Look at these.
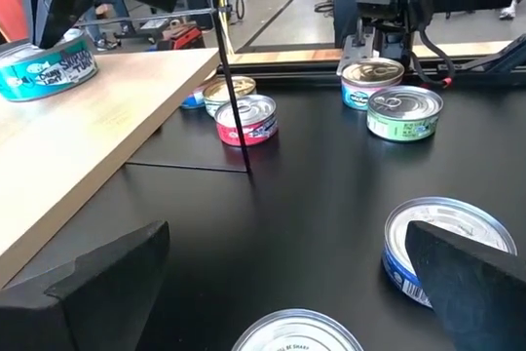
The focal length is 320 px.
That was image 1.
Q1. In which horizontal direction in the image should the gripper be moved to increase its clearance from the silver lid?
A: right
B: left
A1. B

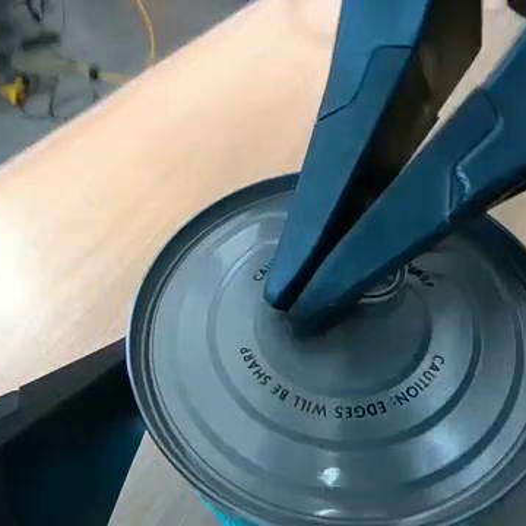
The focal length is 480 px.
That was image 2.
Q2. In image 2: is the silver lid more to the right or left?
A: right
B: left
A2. A

